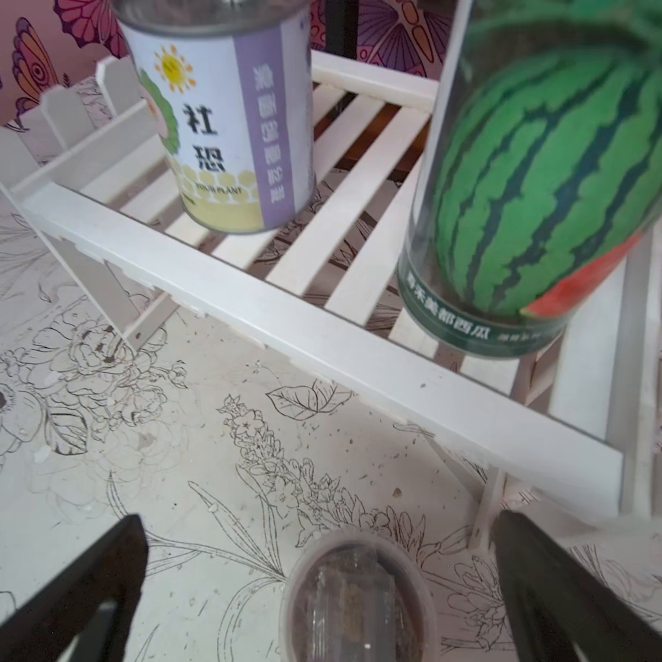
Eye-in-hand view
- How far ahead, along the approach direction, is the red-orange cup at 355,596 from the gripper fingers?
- about 37 millimeters
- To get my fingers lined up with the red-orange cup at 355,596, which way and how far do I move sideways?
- right by 14 millimeters
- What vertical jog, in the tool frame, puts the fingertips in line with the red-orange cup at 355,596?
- down by 90 millimeters
